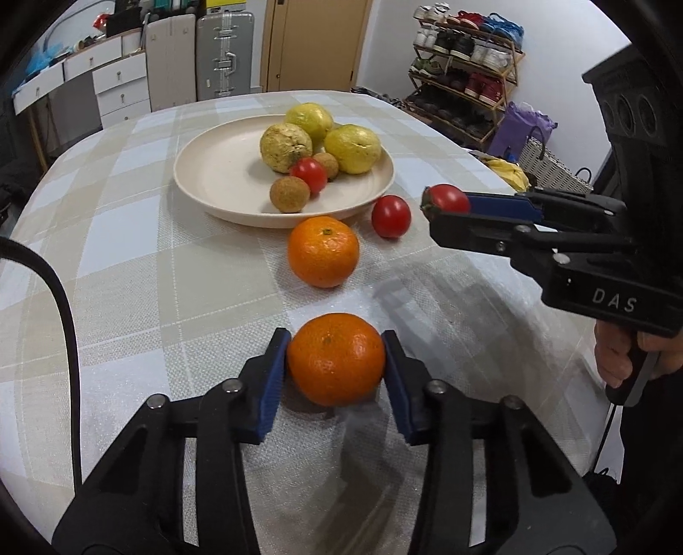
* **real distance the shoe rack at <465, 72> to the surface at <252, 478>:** 186.2 cm
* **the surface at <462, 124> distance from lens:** 127.9 cm
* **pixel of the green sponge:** no green sponge visible
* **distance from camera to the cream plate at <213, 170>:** 21.5 cm
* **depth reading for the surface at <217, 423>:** 5.7 cm
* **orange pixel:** <335, 358>
